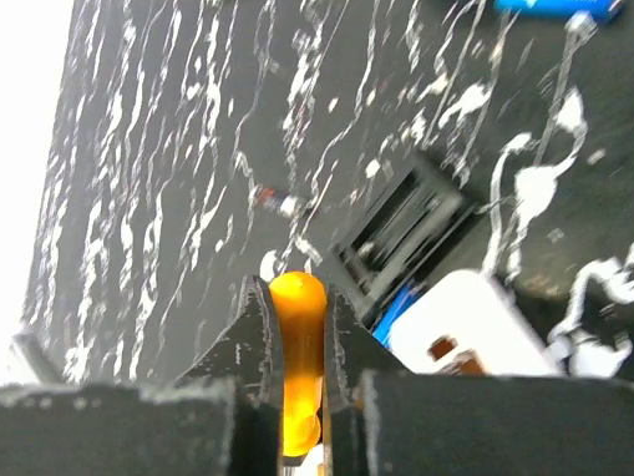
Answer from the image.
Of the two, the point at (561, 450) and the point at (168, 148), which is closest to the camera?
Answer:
The point at (561, 450)
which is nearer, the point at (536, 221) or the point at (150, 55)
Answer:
The point at (536, 221)
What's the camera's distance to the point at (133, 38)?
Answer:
About 0.479 metres
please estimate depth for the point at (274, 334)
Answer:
About 0.102 metres
